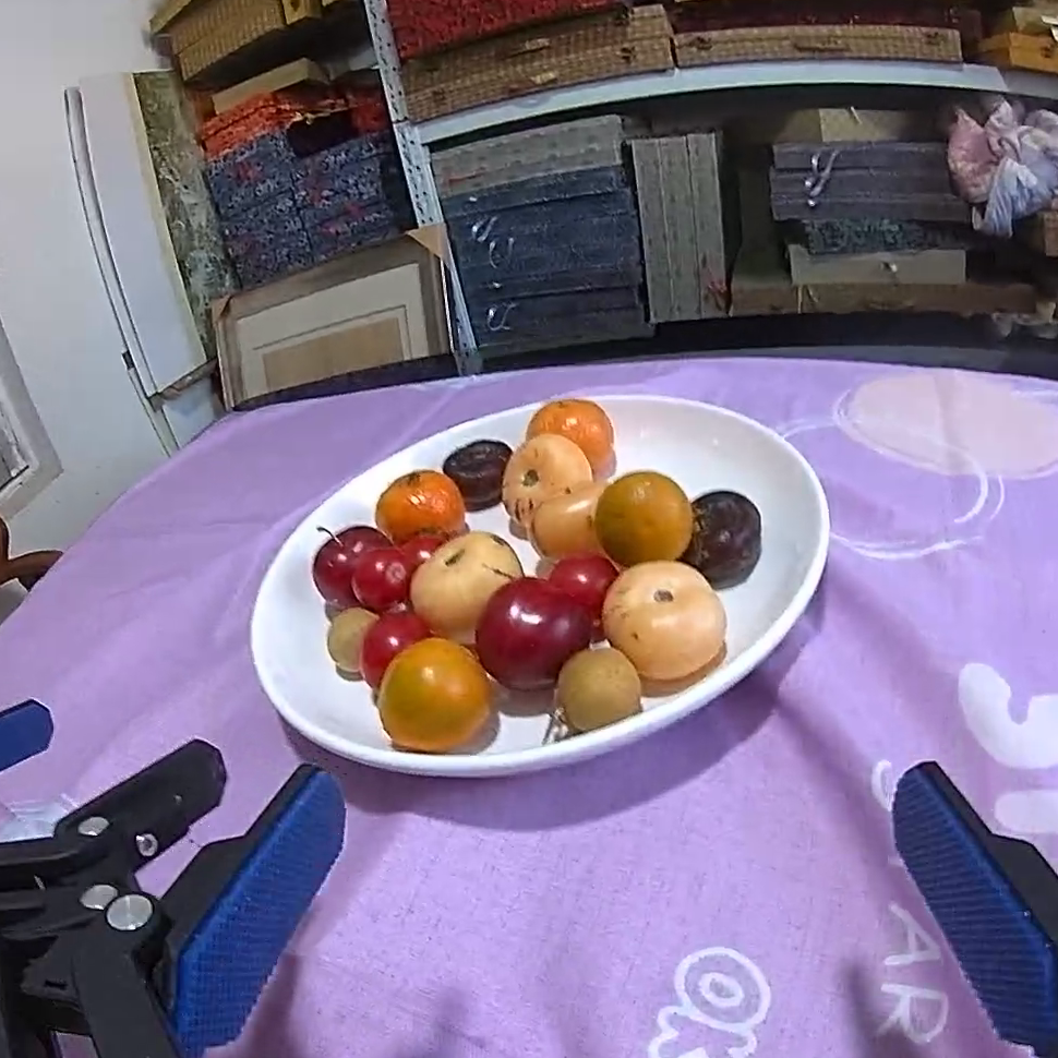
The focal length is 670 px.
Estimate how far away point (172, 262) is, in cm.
122.2
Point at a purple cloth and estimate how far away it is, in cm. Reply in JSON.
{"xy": [641, 1014], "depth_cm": 15.5}
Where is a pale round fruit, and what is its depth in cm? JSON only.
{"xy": [660, 611], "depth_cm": 22.6}
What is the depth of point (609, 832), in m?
0.204
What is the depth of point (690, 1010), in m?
0.154
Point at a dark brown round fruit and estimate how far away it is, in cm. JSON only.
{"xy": [478, 464], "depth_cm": 35.3}
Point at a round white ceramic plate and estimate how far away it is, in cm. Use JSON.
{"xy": [702, 444], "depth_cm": 33.9}
